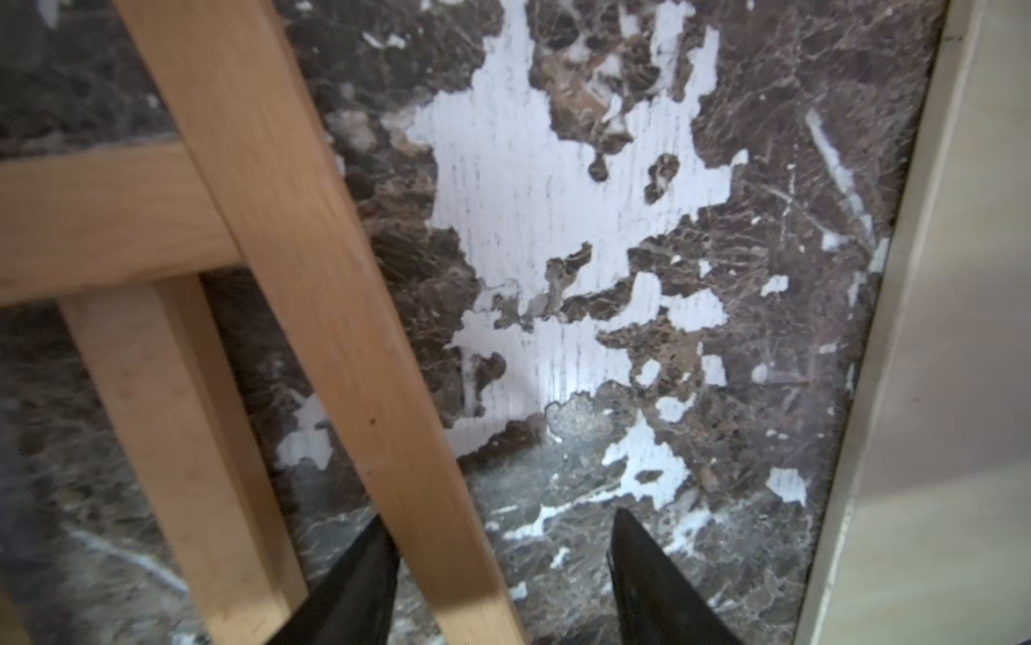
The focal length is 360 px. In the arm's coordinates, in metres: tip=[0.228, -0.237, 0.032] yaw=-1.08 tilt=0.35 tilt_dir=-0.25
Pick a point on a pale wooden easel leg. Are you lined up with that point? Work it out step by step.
Pale wooden easel leg: pixel (145, 334)
Going straight down, the gripper lands at: (487, 473)
Error right in the picture ≈ -0.073 m
Error up in the picture ≈ 0.052 m
Picture right, in the arm's axes = (cos(yaw), sin(yaw)) = (cos(-1.08), sin(-1.08)) = (0.471, -0.882)
Picture up, in the arm's axes = (-sin(yaw), cos(yaw)) = (0.882, 0.471)
Move = error right * picture right + error up * picture up = -0.073 * (0.471, -0.882) + 0.052 * (0.882, 0.471) = (0.011, 0.089) m
Goal = tip + move = (0.228, -0.237) + (0.011, 0.089) = (0.239, -0.148) m
Length of the move = sqrt(0.011^2 + 0.089^2) = 0.090 m
Lined up (within 0.02 m)? 0.090 >= 0.02, so no
